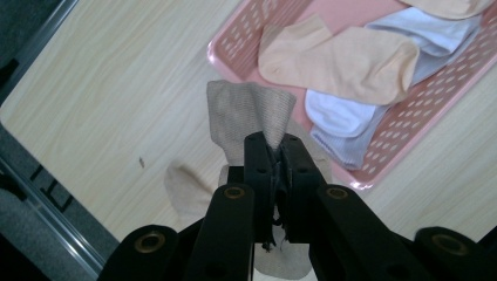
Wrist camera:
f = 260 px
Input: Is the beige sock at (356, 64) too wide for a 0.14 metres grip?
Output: no
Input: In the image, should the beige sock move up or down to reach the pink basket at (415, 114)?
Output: down
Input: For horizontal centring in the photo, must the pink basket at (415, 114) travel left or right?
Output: left
